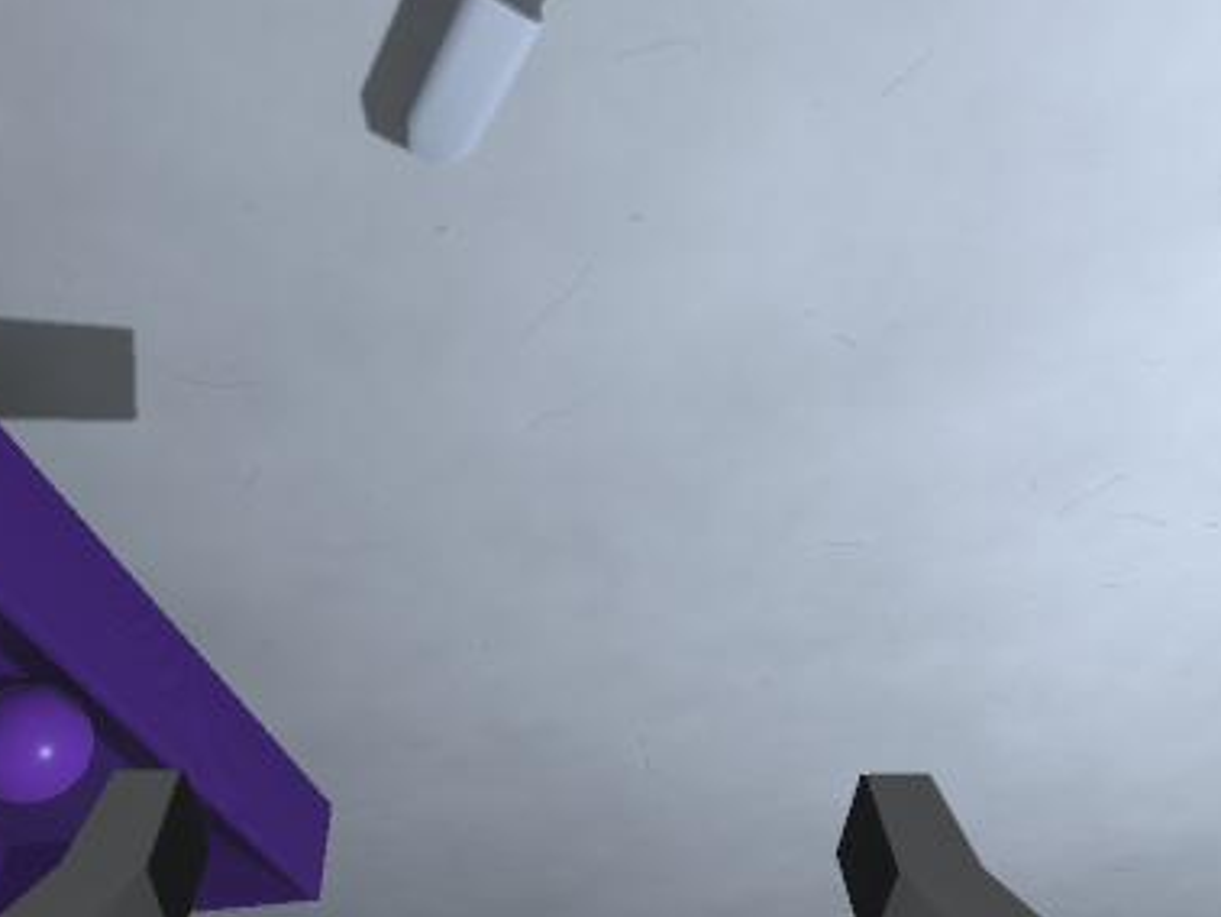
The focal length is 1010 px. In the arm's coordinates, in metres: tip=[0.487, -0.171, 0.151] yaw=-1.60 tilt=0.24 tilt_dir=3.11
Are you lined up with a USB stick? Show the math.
USB stick: at (466, 72)
Spot straight below the gripper: (525, 295)
Error right in the picture ≈ -0.011 m
Error up in the picture ≈ 0.054 m
Picture right, in the arm's axes = (cos(yaw), sin(yaw)) = (cos(-1.60), sin(-1.60)) = (-0.029, -1.000)
Picture up, in the arm's axes = (-sin(yaw), cos(yaw)) = (1.000, -0.029)
Move = error right × picture right + error up × picture up = -0.011 × (-0.029, -1.000) + 0.054 × (1.000, -0.029) = (0.054, 0.009) m
Goal = tip + move = (0.487, -0.171) + (0.054, 0.009) = (0.541, -0.162) m
Length of the move = √(0.054² + 0.009²) = 0.055 m
Lined up (within 0.02 m)? 0.055 ≥ 0.02, so no
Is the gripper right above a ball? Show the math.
Ball: at (27, 744)
Spot straight below the gripper: (525, 295)
Error right in the picture ≈ -0.159 m
Error up in the picture ≈ -0.146 m
Picture right, in the arm's axes = (cos(yaw), sin(yaw)) = (cos(-1.60), sin(-1.60)) = (-0.029, -1.000)
Picture up, in the arm's axes = (-sin(yaw), cos(yaw)) = (1.000, -0.029)
Move = error right × picture right + error up × picture up = -0.159 × (-0.029, -1.000) + (-0.146) × (1.000, -0.029) = (-0.141, 0.163) m
Goal = tip + move = (0.487, -0.171) + (-0.141, 0.163) = (0.346, -0.008) m
Length of the move = √((-0.141)² + 0.163²) = 0.216 m
Lined up (within 0.02 m)? 0.216 ≥ 0.02, so no
